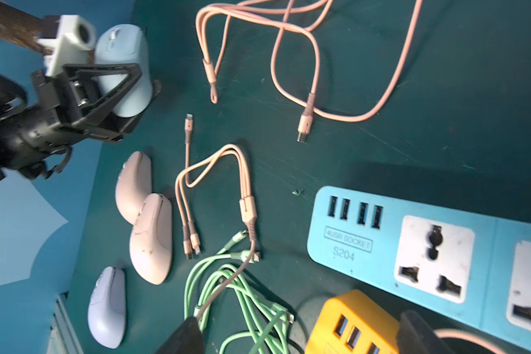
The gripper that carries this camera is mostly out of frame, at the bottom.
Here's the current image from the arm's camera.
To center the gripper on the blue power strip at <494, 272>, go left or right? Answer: Right
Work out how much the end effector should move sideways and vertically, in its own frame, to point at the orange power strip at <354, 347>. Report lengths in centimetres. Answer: Right by 3.5 centimetres, down by 6.6 centimetres
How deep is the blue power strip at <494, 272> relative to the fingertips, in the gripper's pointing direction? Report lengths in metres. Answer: ~0.033 metres
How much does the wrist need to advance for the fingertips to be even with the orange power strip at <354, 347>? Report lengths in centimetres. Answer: ~4.0 centimetres
